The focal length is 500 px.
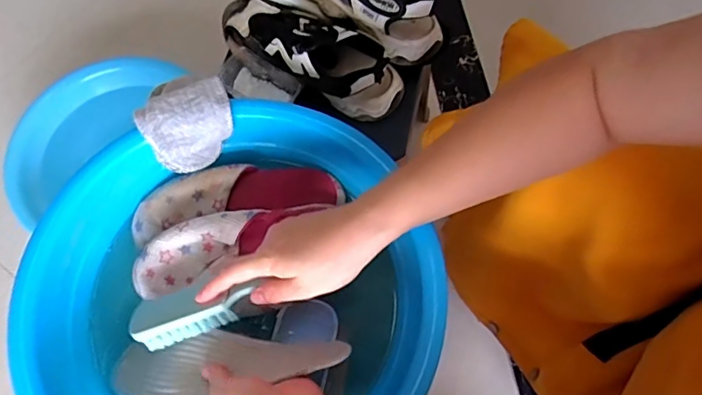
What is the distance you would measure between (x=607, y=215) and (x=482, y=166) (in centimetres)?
17.3

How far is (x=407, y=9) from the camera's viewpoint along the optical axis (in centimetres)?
55.2

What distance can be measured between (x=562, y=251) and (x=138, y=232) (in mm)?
439

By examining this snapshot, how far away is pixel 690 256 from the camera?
44.5 centimetres

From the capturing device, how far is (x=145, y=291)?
1.564 ft

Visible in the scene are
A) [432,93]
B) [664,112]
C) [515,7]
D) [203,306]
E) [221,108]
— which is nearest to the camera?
[664,112]

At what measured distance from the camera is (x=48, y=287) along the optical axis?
0.452 meters

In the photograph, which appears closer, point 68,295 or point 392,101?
point 68,295

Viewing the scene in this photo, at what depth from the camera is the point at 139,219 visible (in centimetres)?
50.6

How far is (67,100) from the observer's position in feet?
2.643

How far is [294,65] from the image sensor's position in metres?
0.556

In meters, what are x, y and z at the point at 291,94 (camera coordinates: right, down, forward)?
(-0.072, -0.124, 0.601)

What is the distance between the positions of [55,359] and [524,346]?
54.4cm

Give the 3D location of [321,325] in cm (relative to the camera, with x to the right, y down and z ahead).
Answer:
(-2.7, 12.0, 47.4)

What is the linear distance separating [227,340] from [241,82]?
12.14 inches

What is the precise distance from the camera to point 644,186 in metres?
0.436

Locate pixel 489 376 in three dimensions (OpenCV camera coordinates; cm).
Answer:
(22.2, 28.6, 80.7)

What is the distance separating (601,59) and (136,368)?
464mm

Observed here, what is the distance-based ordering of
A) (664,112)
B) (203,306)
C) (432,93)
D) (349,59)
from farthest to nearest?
1. (432,93)
2. (349,59)
3. (203,306)
4. (664,112)

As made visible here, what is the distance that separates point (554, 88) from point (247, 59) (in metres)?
0.369

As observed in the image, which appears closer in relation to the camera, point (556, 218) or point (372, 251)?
point (372, 251)

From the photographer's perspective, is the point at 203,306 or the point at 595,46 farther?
the point at 203,306

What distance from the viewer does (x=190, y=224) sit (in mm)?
471
